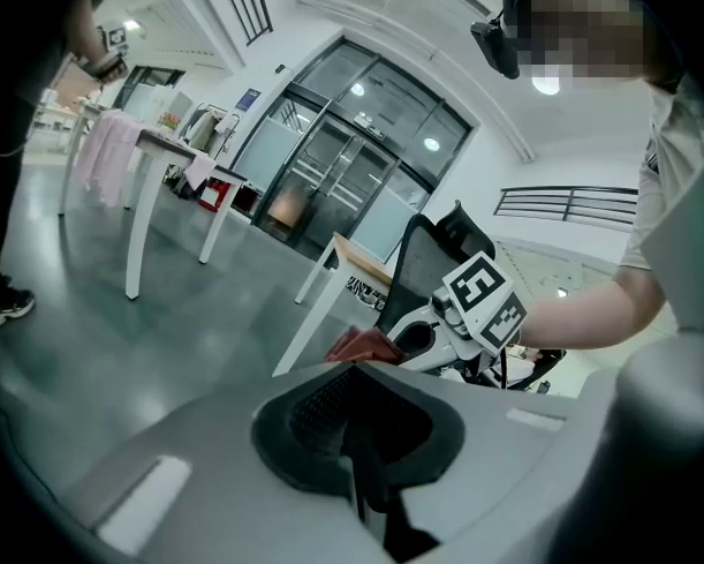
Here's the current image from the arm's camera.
[request] What depth would a depth sensor at the camera report for the spot at (354, 345)? Round it.
[reply] 0.2 metres or so.
[request] What distance separates the spot at (445, 318) from the camera? Round it.
[reply] Close to 0.2 metres.
[request] Say the depth of the spot at (484, 175). Round it.
[reply] 2.7 metres, roughly.
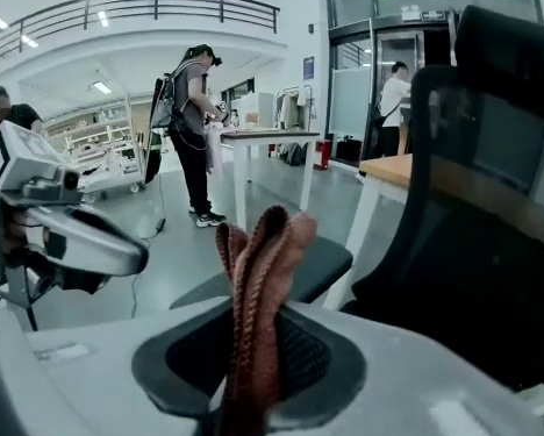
[request] What depth would a depth sensor at the camera report for the spot at (387, 255)? Round it.
[reply] 0.3 metres or so.
[request] What distance separates the spot at (167, 170) from the camera? Round it.
[reply] Close to 3.0 metres.
[request] Say the depth of the spot at (365, 78). Round it.
[reply] 2.3 metres, roughly.
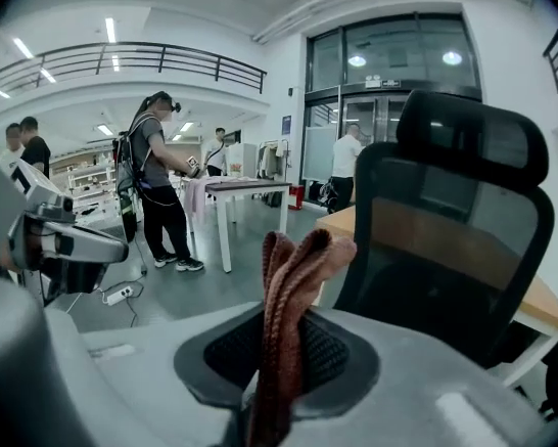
[request] What depth would a depth sensor at the camera report for the spot at (322, 179)? Round it.
[reply] 3.3 metres or so.
[request] What distance separates the spot at (275, 153) from the camera? Round it.
[reply] Close to 3.4 metres.
[request] Say the depth of the spot at (350, 161). Round it.
[reply] 2.0 metres, roughly.
